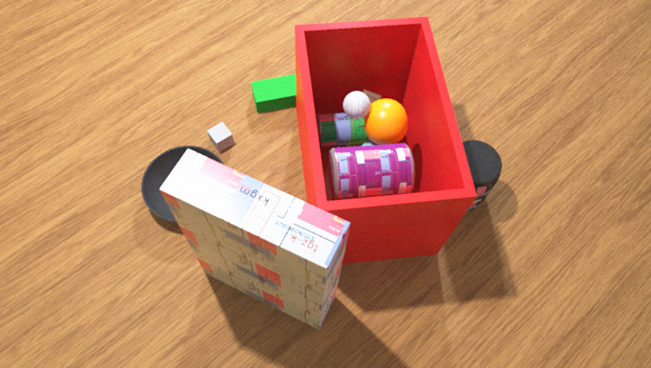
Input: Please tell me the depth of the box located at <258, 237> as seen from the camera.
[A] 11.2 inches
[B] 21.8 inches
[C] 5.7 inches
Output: B
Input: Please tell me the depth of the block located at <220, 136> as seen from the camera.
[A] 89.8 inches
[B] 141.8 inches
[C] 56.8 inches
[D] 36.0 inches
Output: D
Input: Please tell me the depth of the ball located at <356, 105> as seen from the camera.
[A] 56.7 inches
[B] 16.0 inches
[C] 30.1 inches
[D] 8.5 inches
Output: C
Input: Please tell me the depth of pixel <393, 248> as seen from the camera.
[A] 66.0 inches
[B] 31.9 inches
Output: B
